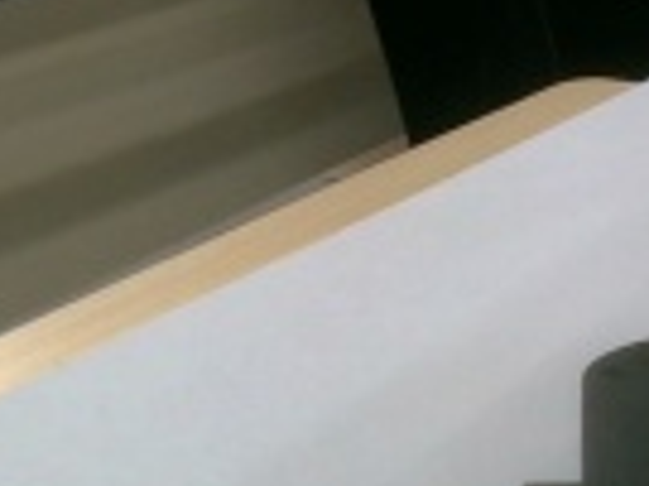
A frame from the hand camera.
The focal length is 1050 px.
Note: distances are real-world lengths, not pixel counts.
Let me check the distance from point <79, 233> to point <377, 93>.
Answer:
From point <79, 233> to point <377, 93> it is 0.60 m.
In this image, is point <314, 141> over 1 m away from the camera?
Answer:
Yes
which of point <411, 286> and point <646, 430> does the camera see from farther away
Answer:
Out of point <411, 286> and point <646, 430>, the one further from the camera is point <411, 286>.
